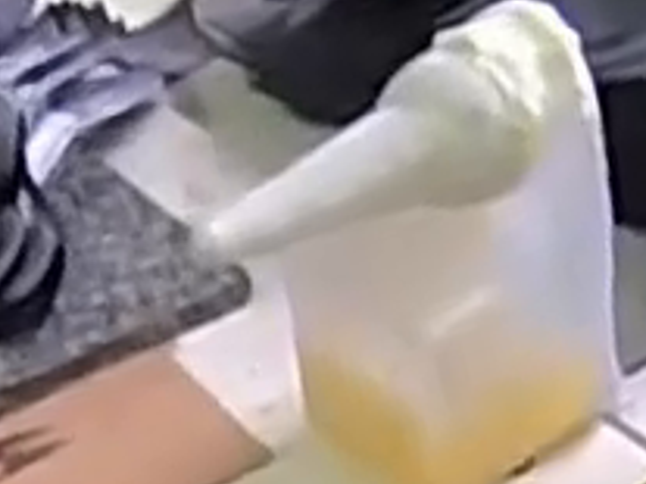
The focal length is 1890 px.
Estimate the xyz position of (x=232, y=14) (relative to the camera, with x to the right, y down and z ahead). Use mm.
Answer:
(-58, -148, 1260)

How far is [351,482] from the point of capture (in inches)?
34.83

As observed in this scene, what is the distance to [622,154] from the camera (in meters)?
1.03

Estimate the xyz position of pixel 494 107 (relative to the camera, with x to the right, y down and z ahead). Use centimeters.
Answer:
(7.3, -5.7, 80.6)

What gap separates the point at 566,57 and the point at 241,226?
0.16 m

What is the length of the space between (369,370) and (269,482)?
0.09 meters

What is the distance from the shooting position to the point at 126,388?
0.95m

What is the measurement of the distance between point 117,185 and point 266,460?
0.24m

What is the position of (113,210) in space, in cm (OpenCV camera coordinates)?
(-11.4, -1.7, 105.9)

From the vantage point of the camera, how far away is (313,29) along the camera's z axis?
44.68 inches

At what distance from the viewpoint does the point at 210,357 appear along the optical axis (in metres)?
0.97

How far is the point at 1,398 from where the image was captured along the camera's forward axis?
3.098 ft

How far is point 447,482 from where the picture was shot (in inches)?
33.57

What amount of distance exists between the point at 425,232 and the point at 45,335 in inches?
9.07

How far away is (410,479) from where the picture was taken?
856 mm

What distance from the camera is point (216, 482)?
897mm
